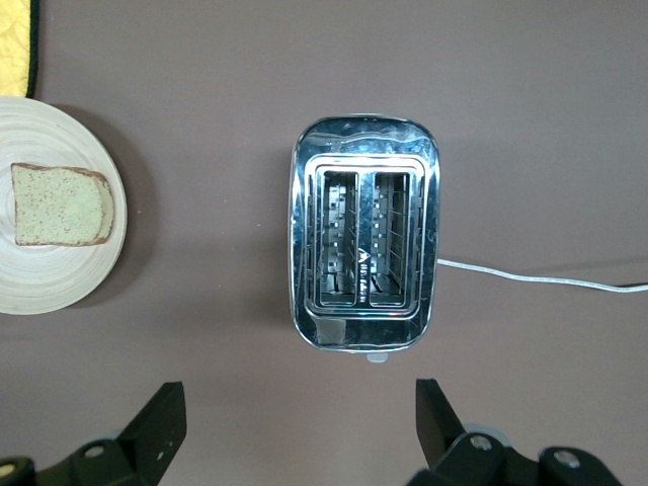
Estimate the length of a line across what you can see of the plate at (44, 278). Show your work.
Real size ≈ 27.3 cm
Opposite edges: (63, 112), (63, 307)
Size in the image = 307 - 112 = 195 px
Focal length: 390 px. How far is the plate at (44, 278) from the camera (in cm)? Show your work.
Depth = focal length · real size / size in the image = 390 · 27.3 / 195 = 54.6 cm
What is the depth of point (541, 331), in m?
0.597
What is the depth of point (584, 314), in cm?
59.3
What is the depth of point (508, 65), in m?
0.547
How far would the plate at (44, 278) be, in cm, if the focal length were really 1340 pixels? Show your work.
Depth = focal length · real size / size in the image = 1340 · 27.3 / 195 = 187.6 cm
